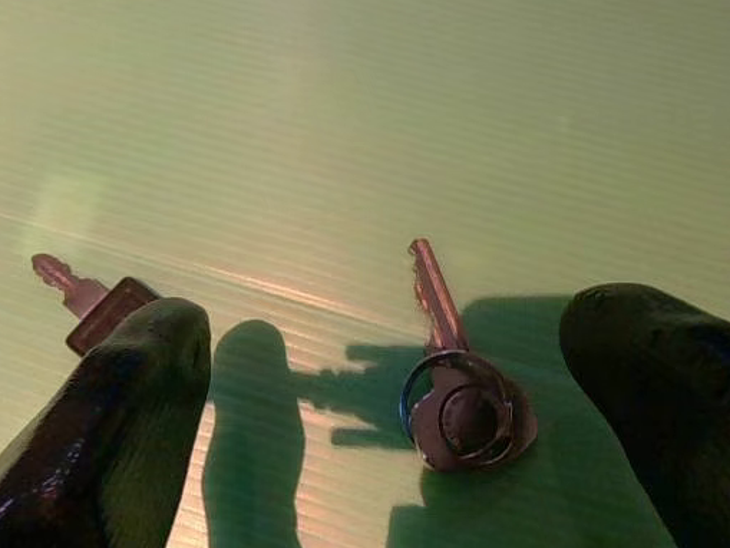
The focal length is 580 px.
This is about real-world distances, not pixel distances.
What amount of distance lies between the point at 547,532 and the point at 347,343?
53 mm

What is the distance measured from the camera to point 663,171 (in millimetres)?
140

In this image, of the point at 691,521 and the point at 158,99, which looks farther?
the point at 158,99

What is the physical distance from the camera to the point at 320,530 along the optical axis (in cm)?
11.0

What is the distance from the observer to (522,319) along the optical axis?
0.414 feet

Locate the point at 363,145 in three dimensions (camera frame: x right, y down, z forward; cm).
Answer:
(0.0, -3.2, 14.5)

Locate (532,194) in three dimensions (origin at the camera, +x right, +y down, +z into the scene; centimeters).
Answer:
(4.0, -1.9, 13.9)

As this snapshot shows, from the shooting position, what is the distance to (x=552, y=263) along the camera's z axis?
0.431 feet

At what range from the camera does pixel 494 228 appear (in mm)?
135

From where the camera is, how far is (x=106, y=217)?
0.14 meters

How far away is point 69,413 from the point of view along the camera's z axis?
0.210 feet

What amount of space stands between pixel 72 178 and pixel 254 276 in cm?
5.5

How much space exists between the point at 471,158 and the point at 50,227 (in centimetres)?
10.3

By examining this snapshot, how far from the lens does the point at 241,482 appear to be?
0.373ft

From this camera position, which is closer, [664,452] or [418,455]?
[664,452]

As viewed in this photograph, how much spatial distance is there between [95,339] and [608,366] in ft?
0.34

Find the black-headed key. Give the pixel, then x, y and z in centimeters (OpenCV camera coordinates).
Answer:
[95, 306], at (-6.0, 0.7, 12.7)

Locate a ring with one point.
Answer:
(448, 399)

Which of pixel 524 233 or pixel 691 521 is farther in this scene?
pixel 524 233
